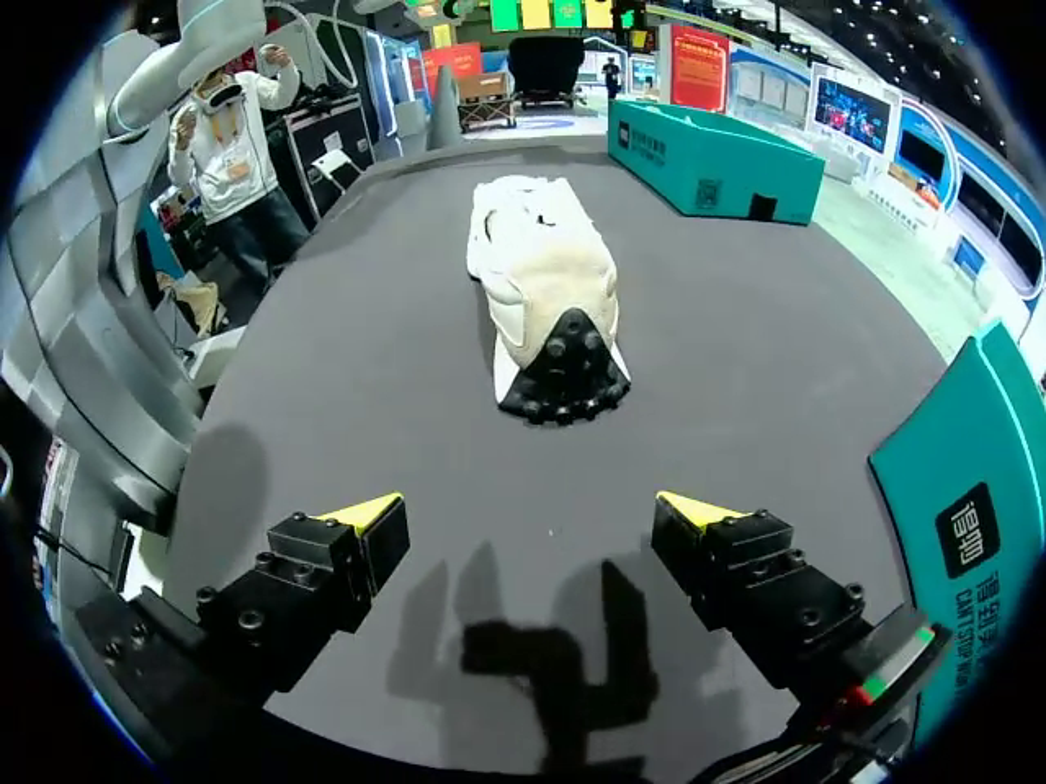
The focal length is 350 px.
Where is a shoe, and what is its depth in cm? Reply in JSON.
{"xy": [540, 276], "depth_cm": 16.7}
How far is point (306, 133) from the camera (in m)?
1.32
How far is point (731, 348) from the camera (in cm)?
26.1
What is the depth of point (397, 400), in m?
0.25
